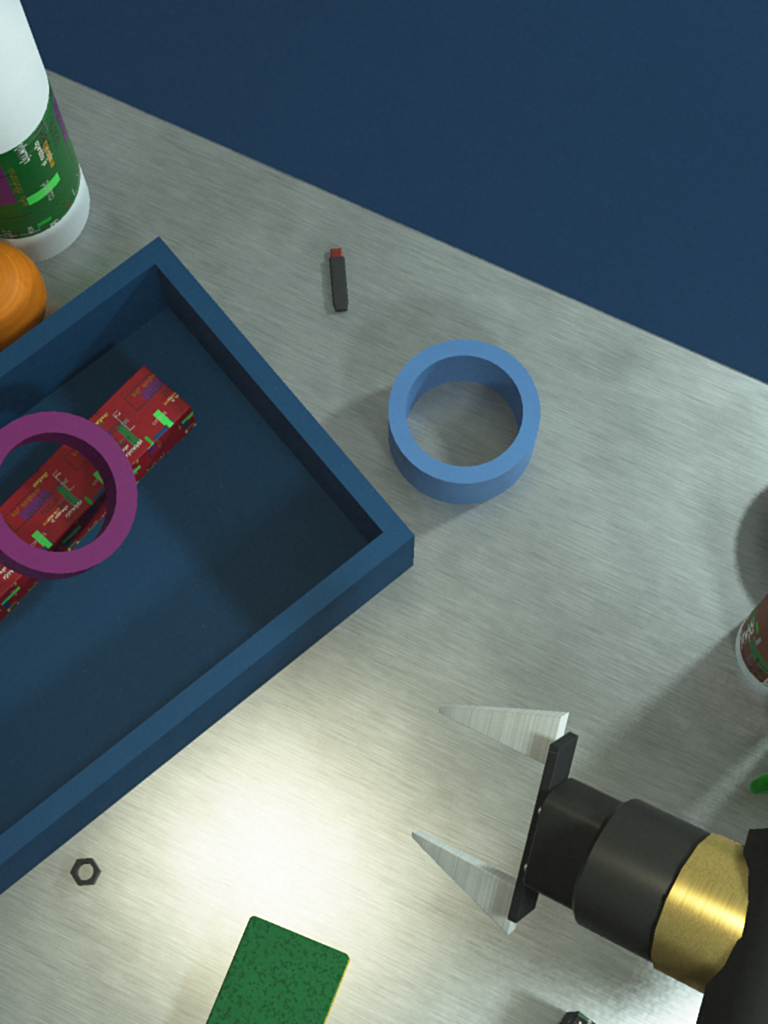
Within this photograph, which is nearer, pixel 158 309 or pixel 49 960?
pixel 49 960

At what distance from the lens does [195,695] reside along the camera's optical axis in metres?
1.08

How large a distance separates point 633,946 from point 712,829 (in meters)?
0.26

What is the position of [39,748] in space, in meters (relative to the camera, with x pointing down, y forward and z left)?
(0.151, 1.141, 0.220)

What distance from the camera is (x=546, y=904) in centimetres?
111.6

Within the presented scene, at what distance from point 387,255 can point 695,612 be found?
0.32m

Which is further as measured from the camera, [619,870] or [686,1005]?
[686,1005]

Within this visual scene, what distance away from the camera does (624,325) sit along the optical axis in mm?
1222

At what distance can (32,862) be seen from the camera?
1107 millimetres

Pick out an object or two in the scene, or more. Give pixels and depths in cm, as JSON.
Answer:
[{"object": "plug", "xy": [338, 280], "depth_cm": 122.5}]

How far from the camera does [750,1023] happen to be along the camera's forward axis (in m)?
0.82

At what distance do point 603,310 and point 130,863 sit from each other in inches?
50.59

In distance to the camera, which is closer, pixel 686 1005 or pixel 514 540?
pixel 686 1005

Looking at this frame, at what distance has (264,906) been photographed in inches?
43.96

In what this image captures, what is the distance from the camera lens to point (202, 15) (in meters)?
2.35

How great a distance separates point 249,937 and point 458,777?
0.545ft

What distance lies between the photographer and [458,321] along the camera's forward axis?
1.22 metres

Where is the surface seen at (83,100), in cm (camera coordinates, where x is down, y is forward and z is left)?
(-29.2, 127.1, 21.3)
